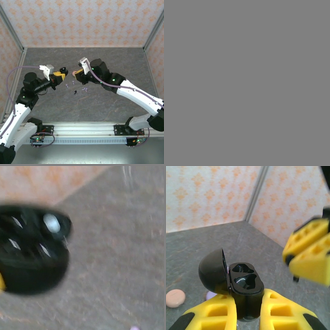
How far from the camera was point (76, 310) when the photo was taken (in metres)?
0.433

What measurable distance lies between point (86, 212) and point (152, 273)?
0.247 meters

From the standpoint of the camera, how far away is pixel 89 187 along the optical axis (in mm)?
676

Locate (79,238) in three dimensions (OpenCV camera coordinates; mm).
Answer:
(-5, -21, 556)

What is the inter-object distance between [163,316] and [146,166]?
1.477 ft

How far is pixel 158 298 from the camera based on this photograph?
1.331 feet

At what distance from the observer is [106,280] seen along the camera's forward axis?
46.0 centimetres

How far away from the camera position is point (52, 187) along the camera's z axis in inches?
29.03

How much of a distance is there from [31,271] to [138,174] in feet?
1.982

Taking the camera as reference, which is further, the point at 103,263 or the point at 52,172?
the point at 52,172

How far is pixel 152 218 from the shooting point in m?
0.536

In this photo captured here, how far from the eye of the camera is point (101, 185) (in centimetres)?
66.9

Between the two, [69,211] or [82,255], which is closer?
[82,255]

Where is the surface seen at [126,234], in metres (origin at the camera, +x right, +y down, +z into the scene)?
(0.098, -0.029, 0.525)

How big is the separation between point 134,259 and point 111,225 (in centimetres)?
11.4

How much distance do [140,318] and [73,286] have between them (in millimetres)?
148

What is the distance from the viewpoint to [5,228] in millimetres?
133

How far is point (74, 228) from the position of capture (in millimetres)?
583

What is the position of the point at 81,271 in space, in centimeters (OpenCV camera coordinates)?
(-0.1, 5.0, 49.1)

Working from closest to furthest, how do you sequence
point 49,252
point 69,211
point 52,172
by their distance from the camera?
point 49,252 < point 69,211 < point 52,172

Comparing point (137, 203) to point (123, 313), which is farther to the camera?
point (137, 203)

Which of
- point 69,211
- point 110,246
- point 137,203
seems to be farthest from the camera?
point 69,211

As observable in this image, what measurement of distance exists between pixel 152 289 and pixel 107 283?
0.277 ft
